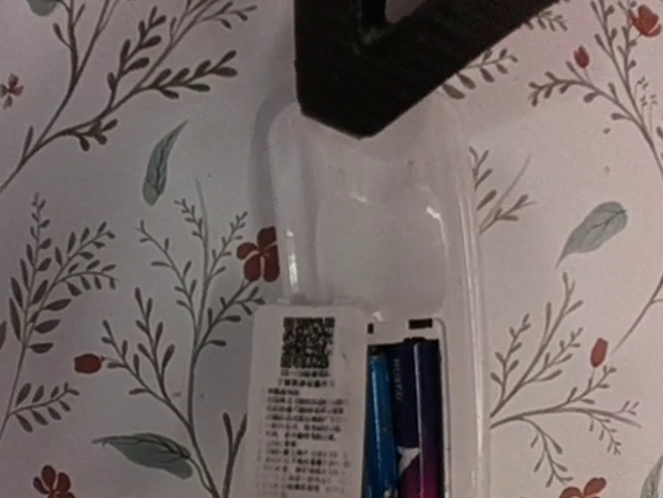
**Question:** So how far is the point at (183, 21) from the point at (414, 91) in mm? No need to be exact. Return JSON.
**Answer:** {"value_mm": 90}

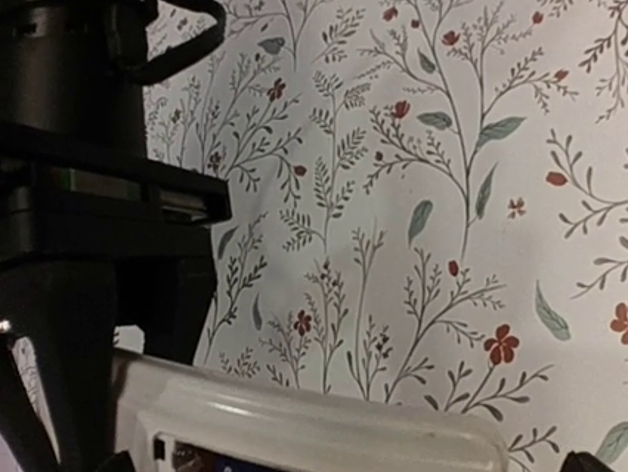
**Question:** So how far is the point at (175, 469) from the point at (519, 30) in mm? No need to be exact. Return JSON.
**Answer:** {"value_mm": 281}

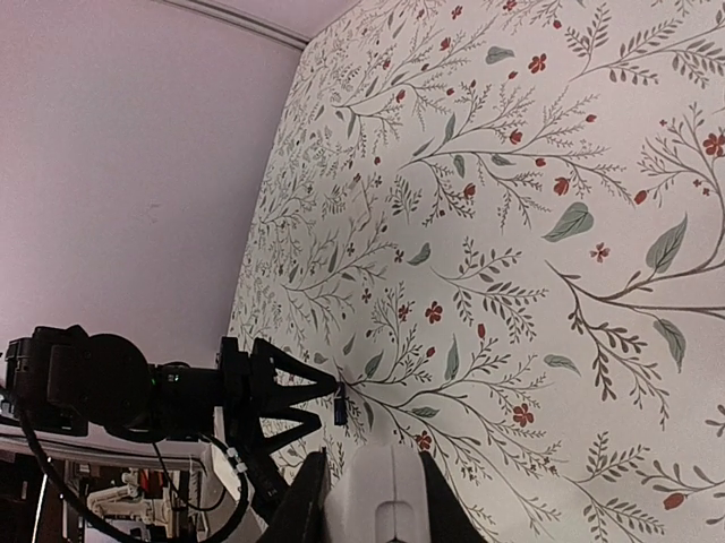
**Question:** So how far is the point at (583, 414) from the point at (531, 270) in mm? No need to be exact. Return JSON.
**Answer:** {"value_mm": 90}

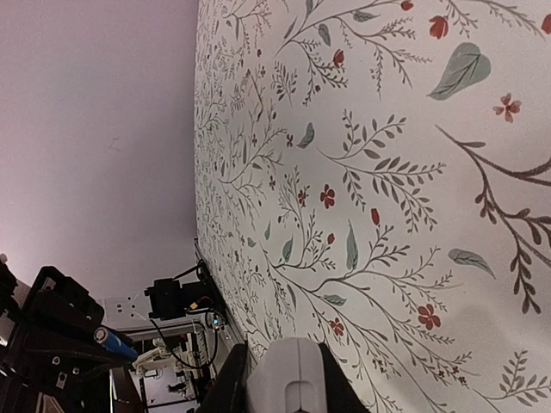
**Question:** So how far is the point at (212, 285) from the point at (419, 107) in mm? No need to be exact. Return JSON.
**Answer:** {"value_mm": 572}

